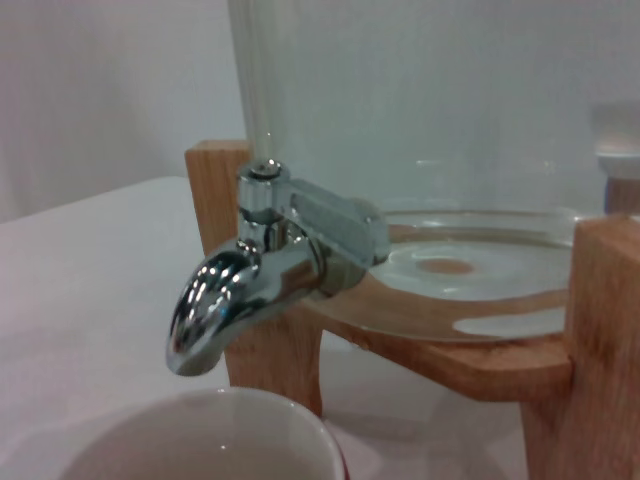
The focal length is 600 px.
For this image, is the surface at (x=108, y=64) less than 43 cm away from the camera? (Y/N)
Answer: N
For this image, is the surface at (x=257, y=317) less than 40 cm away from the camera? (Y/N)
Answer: Y
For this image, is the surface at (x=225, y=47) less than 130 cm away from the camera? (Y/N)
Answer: Y
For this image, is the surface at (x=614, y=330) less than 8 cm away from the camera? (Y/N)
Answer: N
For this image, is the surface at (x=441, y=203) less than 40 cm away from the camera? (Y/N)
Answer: Y
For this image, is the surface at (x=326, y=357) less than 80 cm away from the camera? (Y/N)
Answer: Y
